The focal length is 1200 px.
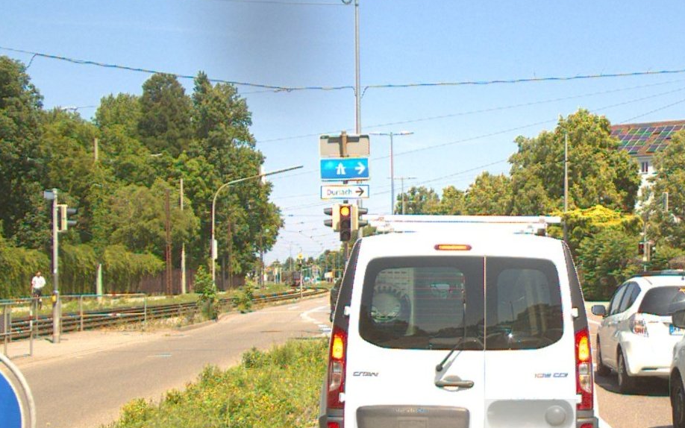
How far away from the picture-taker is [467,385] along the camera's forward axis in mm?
7185

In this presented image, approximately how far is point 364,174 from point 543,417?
22.3 meters

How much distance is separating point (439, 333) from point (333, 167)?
2058cm

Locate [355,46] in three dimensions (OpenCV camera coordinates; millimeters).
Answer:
(357, -4124, 31620)

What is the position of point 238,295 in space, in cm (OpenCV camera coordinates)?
(-522, 396, 6170)

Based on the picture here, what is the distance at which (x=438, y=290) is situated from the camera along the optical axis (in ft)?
29.9

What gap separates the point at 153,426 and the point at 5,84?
2615 inches

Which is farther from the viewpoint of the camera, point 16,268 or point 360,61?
point 16,268

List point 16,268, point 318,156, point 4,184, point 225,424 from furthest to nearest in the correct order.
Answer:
point 4,184 → point 16,268 → point 318,156 → point 225,424

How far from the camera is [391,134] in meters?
63.8

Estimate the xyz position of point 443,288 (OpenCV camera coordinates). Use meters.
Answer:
(0.76, 0.54, 9.13)

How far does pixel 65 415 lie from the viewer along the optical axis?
551 inches

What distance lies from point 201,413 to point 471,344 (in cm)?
527

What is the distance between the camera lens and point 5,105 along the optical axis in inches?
2878

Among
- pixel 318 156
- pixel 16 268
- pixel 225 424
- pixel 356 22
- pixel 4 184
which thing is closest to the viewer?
pixel 225 424

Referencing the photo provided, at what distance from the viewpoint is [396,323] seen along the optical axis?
7671mm

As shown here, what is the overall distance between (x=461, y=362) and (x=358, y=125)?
24637mm

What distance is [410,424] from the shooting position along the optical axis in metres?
7.15

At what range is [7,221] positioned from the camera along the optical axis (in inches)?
2886

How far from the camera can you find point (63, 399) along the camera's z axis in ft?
52.4

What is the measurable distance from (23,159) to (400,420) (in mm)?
69983

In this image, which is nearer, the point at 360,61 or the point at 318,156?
the point at 318,156
